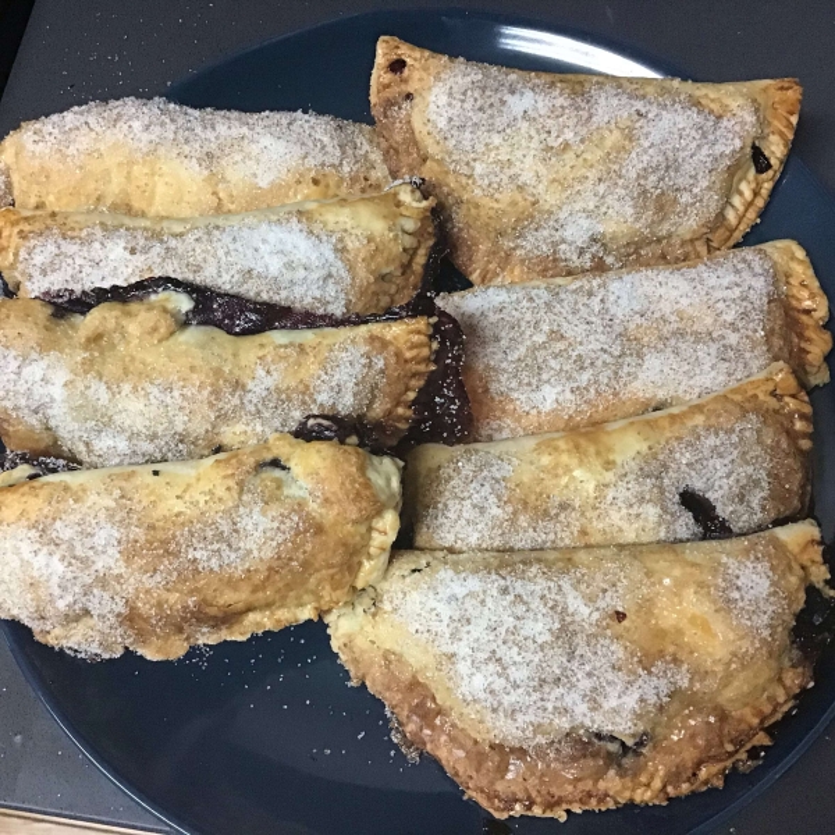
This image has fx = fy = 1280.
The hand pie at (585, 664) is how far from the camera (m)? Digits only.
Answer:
0.368
